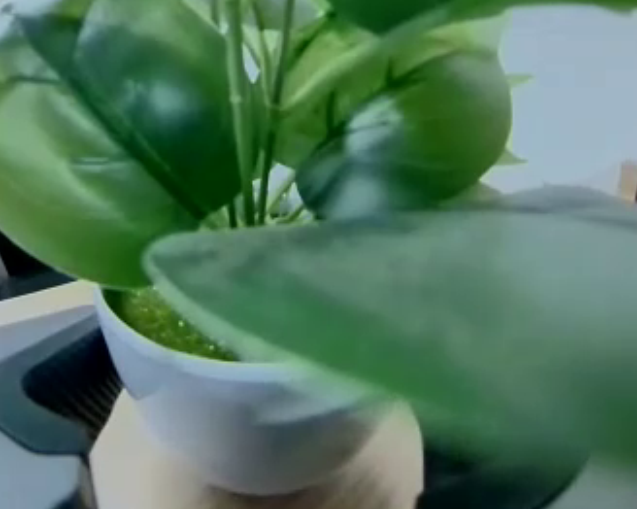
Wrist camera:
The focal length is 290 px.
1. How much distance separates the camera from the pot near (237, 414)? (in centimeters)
approx. 8.3 centimeters
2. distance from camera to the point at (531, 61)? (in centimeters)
approx. 39.5 centimeters
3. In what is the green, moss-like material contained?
In the white, rounded pot.
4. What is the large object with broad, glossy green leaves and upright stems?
It is a leafy plant, possibly an artificial one.
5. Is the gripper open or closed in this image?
The state of the gripper cannot be determined, as its jaws are not clearly visible.
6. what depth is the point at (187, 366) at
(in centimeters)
approx. 7.3 centimeters
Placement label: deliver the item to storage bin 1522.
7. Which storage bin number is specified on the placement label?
The placement label specifies storage bin 1522.
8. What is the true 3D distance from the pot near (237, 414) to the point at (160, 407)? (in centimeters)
approx. 2.8 centimeters
